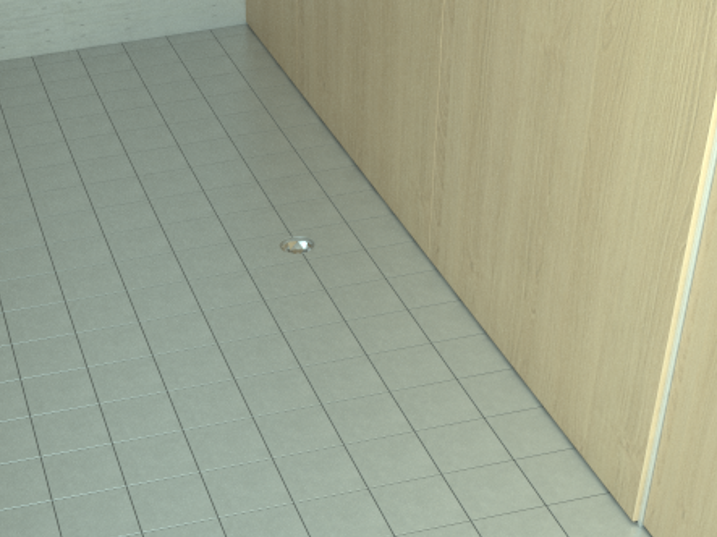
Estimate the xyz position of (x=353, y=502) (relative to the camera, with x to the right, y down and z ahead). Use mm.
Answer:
(-11, 955, 5658)

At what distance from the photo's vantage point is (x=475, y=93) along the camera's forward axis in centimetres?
656

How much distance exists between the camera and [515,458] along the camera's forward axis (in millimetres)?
5935

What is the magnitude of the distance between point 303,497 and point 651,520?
138 centimetres

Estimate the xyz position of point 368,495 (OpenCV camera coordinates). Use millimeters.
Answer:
(49, 934, 5697)

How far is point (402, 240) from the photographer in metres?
7.61

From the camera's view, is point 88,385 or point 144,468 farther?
point 88,385

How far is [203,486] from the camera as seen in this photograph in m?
5.74

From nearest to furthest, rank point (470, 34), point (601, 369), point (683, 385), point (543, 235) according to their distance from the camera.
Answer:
point (683, 385), point (601, 369), point (543, 235), point (470, 34)

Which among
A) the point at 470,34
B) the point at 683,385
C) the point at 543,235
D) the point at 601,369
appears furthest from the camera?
the point at 470,34

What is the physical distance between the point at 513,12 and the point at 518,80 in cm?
26

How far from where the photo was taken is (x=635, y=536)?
550 cm

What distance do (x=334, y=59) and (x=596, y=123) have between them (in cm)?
326

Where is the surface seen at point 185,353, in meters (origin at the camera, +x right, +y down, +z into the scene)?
(-0.83, 0.40, 6.64)

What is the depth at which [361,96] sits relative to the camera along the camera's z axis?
26.6ft

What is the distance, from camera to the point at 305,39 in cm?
903

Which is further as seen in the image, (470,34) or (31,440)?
(470,34)

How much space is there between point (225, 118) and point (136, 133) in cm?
57

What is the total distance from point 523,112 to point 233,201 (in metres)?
2.38

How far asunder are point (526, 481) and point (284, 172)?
3.12 meters

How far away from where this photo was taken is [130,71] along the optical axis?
969 centimetres

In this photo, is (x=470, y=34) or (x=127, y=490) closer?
(x=127, y=490)

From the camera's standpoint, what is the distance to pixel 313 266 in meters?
7.37
